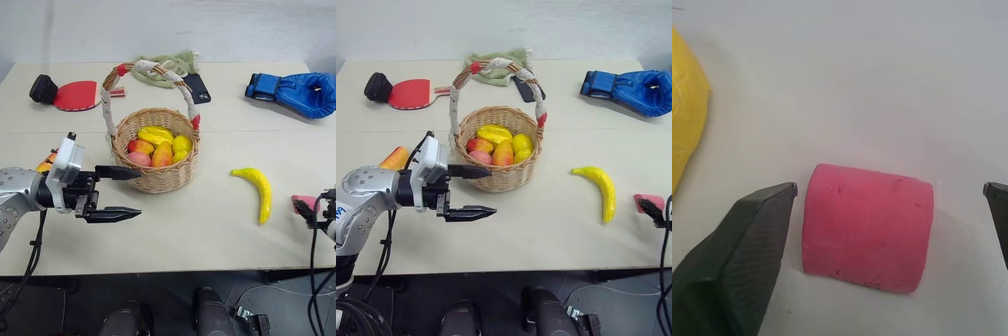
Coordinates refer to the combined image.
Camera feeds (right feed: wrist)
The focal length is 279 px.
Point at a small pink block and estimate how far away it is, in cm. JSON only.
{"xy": [868, 227], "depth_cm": 9.4}
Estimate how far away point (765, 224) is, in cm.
7.2
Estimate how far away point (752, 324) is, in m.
0.063
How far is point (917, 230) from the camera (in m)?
0.095
